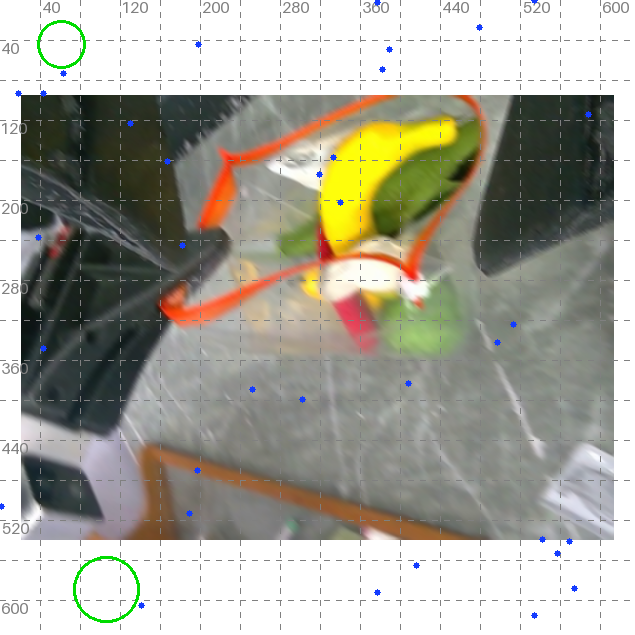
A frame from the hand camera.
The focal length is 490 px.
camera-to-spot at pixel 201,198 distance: 22 inches
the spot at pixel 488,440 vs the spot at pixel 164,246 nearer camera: the spot at pixel 164,246
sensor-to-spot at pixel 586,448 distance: 17 inches
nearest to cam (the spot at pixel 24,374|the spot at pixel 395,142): the spot at pixel 24,374
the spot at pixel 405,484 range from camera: 21 inches
